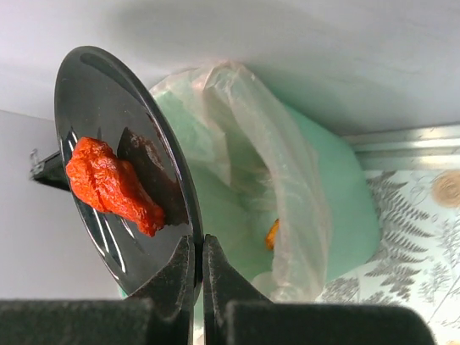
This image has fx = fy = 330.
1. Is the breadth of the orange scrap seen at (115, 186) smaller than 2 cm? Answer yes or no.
no
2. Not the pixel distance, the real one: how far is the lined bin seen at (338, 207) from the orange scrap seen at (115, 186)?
It comes to 21.0 cm.
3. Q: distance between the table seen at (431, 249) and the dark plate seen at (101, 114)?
Around 38.6 cm, point to point.
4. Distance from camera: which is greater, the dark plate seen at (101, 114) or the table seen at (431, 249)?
The table is further away.
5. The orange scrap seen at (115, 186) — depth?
About 17.3 cm from the camera.
